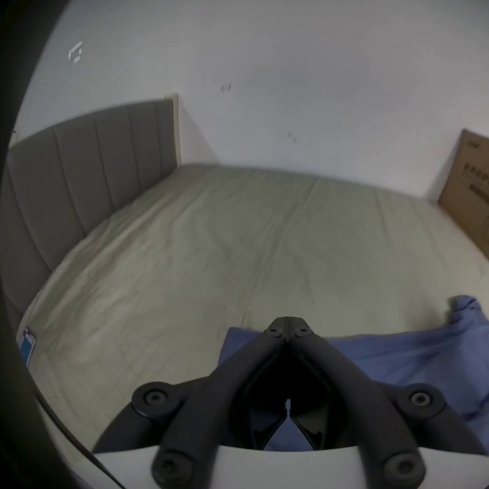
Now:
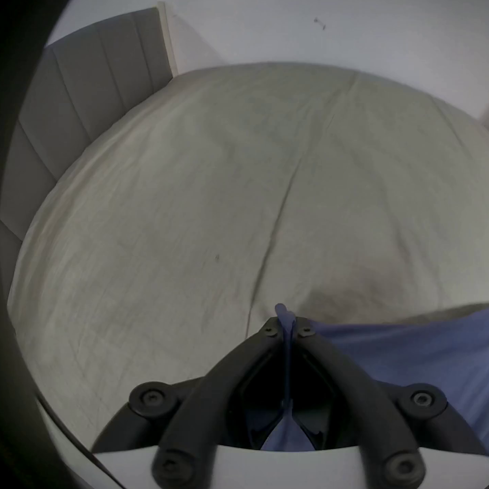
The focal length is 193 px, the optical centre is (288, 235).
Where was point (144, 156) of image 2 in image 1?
[172, 244]
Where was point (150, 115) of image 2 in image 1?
[167, 207]
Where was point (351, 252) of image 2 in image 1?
[288, 309]
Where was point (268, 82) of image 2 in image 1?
[251, 194]
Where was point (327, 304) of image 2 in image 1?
hidden
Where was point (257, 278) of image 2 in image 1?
[245, 319]
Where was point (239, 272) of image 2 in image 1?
[237, 316]
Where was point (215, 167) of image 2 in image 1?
[221, 263]
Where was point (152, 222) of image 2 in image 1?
[187, 289]
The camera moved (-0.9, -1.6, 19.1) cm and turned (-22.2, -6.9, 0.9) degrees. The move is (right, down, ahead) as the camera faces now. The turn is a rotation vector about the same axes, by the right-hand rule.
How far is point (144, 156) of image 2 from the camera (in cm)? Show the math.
Match in image 1: (172, 244)
Lens distortion: too large to triangulate
Estimated depth ≈ 22.0 cm
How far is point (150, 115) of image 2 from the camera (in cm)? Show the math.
Match in image 1: (167, 207)
Lens distortion: too large to triangulate
Estimated depth ≈ 30.4 cm
